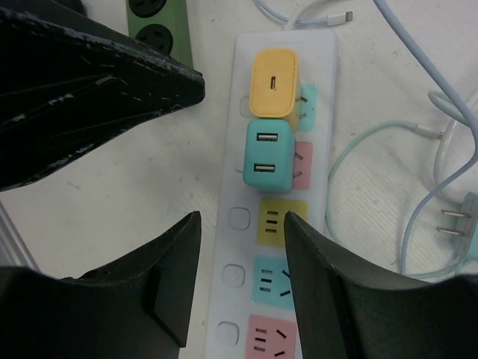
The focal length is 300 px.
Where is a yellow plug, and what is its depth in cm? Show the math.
Pixel: (274, 83)
Edges: (275, 48), (275, 118)
Size in the image = 118 − 48 = 70 px
Actual size ≈ 4.3 cm
Depth = focal length × actual size / size in the image = 300 × 4.3 / 70 = 18.4 cm
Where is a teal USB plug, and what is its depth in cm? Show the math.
Pixel: (268, 156)
Edges: (266, 190), (271, 119)
Size in the image = √((271 − 266)² + (190 − 119)²) = 71 px
Actual size ≈ 4.1 cm
Depth = focal length × actual size / size in the image = 300 × 4.1 / 71 = 17.3 cm
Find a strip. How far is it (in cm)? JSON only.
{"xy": [278, 300], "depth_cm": 20.4}
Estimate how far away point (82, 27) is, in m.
0.078
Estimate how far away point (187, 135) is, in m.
0.263
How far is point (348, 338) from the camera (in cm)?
6.4
